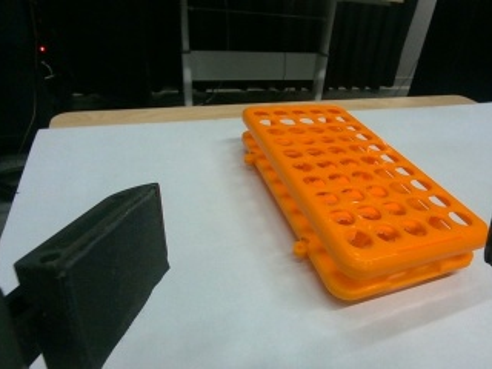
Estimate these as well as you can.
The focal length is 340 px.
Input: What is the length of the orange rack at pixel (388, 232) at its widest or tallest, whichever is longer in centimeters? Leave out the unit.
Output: 21.9
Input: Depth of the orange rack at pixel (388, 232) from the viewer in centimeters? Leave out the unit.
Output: 23.0
